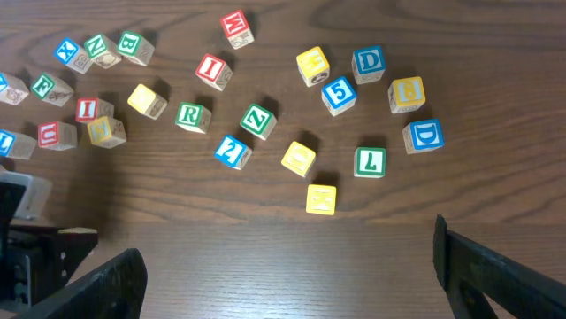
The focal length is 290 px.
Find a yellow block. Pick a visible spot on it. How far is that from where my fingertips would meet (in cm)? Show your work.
Where the fingertips would meet: pixel (279, 263), depth ≈ 9.5 cm
Yellow block: pixel (321, 194), depth ≈ 31.1 cm
Ahead = object depth - fingertip depth = 31.1 - 9.5 = 21.6 cm
Right of the fingertips ≈ 4.5 cm
Down from the fingertips ≈ 0.5 cm
Distance = √(ahead² + right² + down²) = √(21.6² + 4.5² + 0.5²) = 22.1 cm
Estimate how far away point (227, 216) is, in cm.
35.4
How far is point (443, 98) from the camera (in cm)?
33.7
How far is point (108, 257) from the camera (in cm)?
37.1
